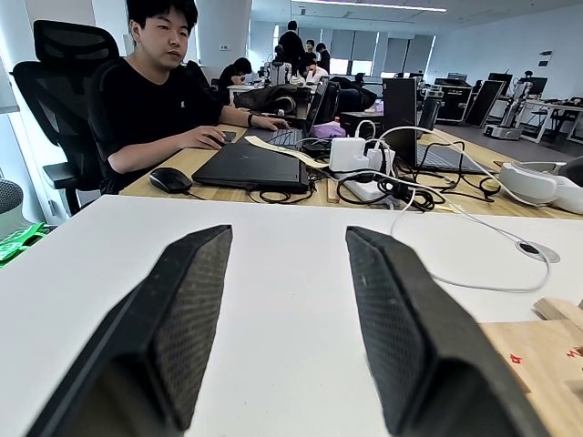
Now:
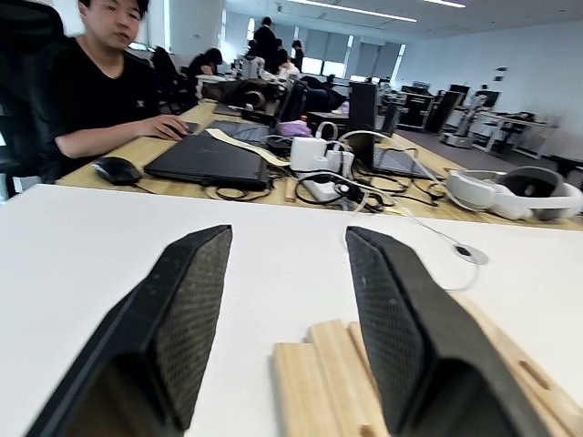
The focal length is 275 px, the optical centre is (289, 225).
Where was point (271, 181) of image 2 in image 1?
[312, 183]
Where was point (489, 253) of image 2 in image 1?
[559, 250]
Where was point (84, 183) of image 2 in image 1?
[142, 192]
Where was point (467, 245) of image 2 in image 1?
[533, 242]
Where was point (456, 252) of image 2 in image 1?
[522, 250]
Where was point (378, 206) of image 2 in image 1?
[427, 203]
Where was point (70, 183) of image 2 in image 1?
[130, 193]
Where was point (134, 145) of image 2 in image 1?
[179, 156]
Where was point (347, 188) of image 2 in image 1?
[392, 187]
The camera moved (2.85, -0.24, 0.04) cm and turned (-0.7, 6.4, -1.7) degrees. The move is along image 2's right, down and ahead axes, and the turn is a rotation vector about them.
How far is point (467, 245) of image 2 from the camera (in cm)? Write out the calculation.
Same point in image 1: (533, 242)
Lens distortion: small
With the camera's turn undone = (533, 242) rotated by (0.7, -6.4, 1.7) degrees = (482, 244)
Disparity in x = 482 - 467 = 15 px
Pixels from centre = 482 - 289 = 193 px
Depth = (focal length · move right - pixels from centre · move ahead) / disparity = (275 · 2.85 - 193 · 0.04) / 15 = (783.75 - 7.72) / 15 = 776.03 / 15 = 51.7 cm
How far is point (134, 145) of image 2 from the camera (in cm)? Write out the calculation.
Same point in image 1: (179, 156)
Lens distortion: small
With the camera's turn undone = (179, 156) rotated by (0.7, -6.4, 1.7) degrees = (143, 145)
Disparity in x = 143 - 134 = 9 px, too small to triangulate
Estimated depth ≈ 83.0 cm
